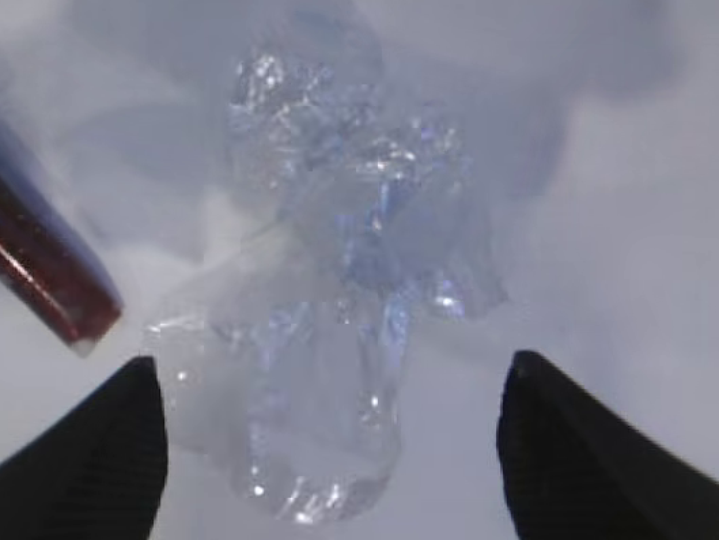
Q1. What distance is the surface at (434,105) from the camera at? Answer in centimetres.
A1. That's 15.9 centimetres.

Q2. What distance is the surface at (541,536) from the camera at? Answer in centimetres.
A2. That's 10.6 centimetres.

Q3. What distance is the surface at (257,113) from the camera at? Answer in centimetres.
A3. That's 15.2 centimetres.

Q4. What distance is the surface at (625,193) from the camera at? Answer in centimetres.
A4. That's 18.0 centimetres.

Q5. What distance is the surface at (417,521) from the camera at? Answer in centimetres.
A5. That's 21.5 centimetres.

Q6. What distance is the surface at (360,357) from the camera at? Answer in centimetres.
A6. That's 18.2 centimetres.

